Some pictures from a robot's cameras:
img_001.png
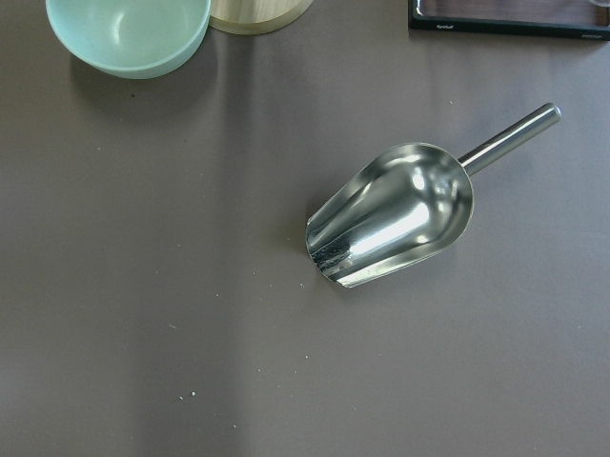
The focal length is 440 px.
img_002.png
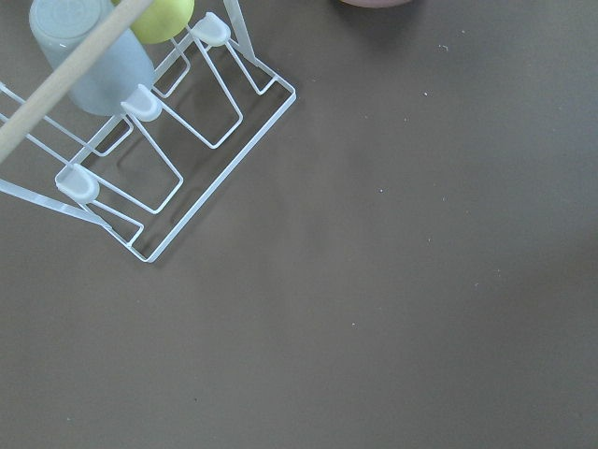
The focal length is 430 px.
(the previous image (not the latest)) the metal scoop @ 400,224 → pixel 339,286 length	7.9 cm
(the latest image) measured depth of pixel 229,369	39.7 cm
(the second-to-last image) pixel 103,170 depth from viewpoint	40.1 cm
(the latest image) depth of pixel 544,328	39.1 cm
